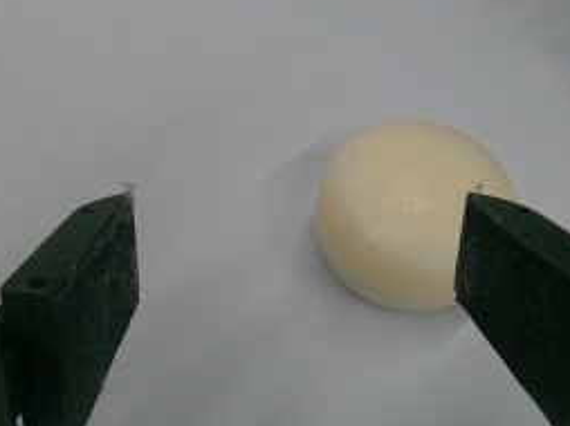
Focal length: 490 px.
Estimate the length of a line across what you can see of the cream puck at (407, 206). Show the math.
Physical size ≈ 6.7 cm
Endpoints: (356, 292), (453, 130)
Size in the image = √((453 - 356)² + (292 - 130)²) = 189 px
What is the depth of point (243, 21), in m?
0.258
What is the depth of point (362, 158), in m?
0.163
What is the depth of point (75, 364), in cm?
7.1
